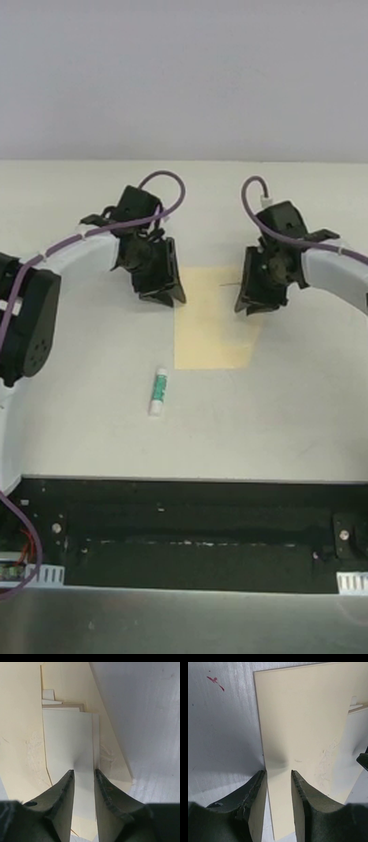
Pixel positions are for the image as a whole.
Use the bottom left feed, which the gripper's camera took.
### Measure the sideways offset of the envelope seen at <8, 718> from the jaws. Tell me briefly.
About 3.0 in to the left, I think.

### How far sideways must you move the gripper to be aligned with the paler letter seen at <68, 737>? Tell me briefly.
0.5 in to the left to line up with the paler letter seen at <68, 737>.

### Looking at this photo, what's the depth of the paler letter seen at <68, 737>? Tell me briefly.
Approximately 5.7 in.

